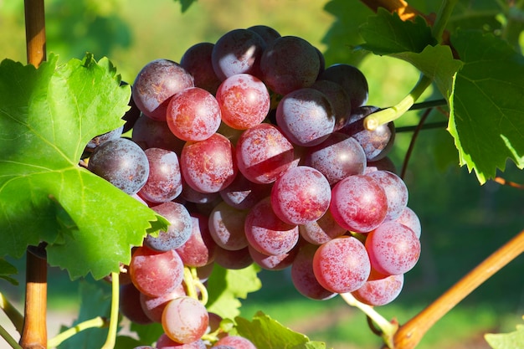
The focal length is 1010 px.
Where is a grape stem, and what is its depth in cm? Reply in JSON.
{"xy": [398, 107], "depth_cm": 30.0}
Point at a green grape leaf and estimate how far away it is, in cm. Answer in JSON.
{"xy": [395, 33], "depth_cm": 32.4}
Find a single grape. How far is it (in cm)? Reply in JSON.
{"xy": [336, 157], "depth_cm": 31.8}
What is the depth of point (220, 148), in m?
0.32
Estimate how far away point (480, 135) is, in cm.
33.4
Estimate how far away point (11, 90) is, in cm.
30.3
